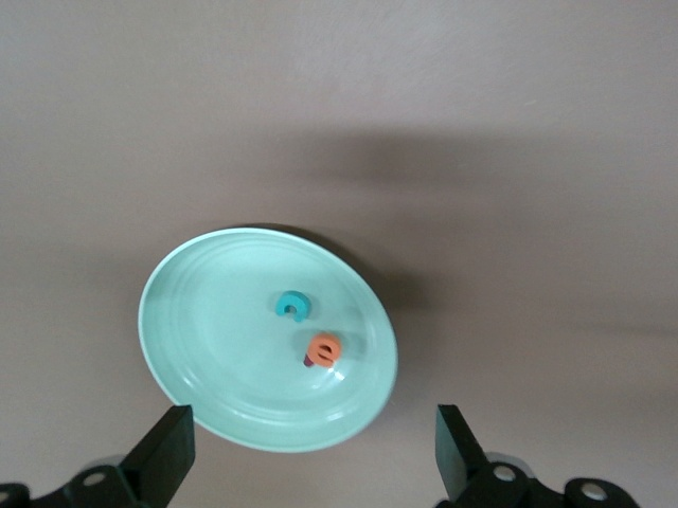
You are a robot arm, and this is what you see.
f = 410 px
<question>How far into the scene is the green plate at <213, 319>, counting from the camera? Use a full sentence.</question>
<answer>From where the picture was taken, the green plate at <213, 319> is about 0.323 m away.</answer>
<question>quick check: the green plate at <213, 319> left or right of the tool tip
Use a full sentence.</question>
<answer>The green plate at <213, 319> lies to the gripper's left.</answer>
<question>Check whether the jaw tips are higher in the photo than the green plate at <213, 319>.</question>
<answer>No.</answer>
